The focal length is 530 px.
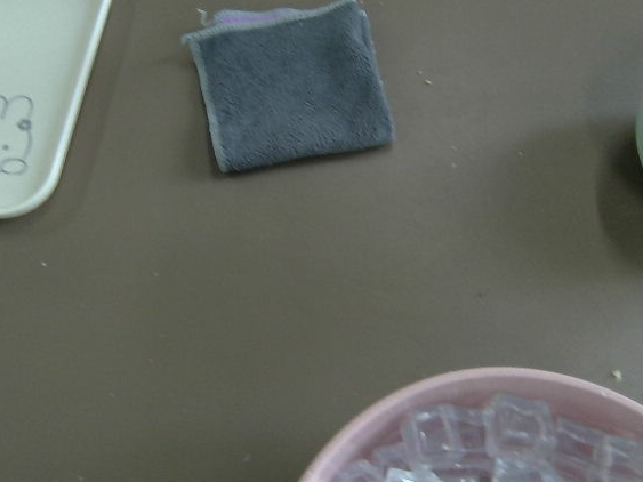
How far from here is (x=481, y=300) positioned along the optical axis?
0.325 m

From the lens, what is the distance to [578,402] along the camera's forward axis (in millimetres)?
217

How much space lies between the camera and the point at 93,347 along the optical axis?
317 mm

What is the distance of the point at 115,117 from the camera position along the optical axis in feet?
1.237

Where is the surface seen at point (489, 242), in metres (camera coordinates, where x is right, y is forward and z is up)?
(0.106, 0.338, -0.001)

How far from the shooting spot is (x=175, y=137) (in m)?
0.370

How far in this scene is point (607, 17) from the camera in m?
0.403

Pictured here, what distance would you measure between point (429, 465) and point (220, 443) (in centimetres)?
12.5

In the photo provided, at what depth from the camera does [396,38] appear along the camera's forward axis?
399mm

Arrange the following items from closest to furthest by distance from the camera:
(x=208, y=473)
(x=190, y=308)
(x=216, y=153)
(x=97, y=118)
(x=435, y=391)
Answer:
(x=435, y=391) < (x=208, y=473) < (x=190, y=308) < (x=216, y=153) < (x=97, y=118)

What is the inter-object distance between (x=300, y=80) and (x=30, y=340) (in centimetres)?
24.6

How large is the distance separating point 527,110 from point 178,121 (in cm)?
24.5

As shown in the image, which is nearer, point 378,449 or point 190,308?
point 378,449

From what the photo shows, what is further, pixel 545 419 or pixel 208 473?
pixel 208 473

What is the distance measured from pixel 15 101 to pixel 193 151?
142mm

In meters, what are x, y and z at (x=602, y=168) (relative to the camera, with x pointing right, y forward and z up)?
(0.187, 0.356, 0.048)

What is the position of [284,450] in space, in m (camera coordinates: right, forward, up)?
(-0.021, 0.295, -0.118)

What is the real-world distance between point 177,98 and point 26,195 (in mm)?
123

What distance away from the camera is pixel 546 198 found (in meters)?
0.349

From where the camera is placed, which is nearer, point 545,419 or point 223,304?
point 545,419

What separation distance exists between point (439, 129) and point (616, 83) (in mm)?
133

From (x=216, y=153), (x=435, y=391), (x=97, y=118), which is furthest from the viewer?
(x=97, y=118)

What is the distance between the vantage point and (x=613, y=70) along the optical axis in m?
0.385
